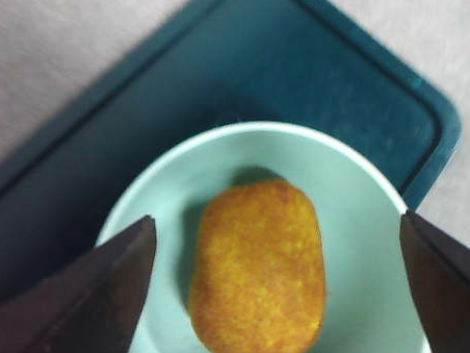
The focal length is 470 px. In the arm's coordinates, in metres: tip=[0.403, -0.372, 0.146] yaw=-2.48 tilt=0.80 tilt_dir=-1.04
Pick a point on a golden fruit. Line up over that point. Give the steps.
Golden fruit: at (259, 270)
Spot straight below the gripper: (260, 261)
Gap right in the image ≈ 0.000 m
Gap up in the image ≈ -0.003 m
Image right, in the arm's axes = (cos(yaw), sin(yaw)) = (cos(-2.48), sin(-2.48)) = (-0.789, -0.614)
Image up, in the arm's axes = (-sin(yaw), cos(yaw)) = (0.614, -0.789)
Move = gap right · image right + gap up · image up = 0.000 · (-0.789, -0.614) + (-0.003) · (0.614, -0.789) = (-0.002, 0.002) m
Target = tip + move = (0.403, -0.372) + (-0.002, 0.002) = (0.401, -0.370) m
Length of the move = √((-0.002)² + 0.002²) = 0.003 m
Lined up already (within 0.02 m)? 0.003 < 0.02, so yes
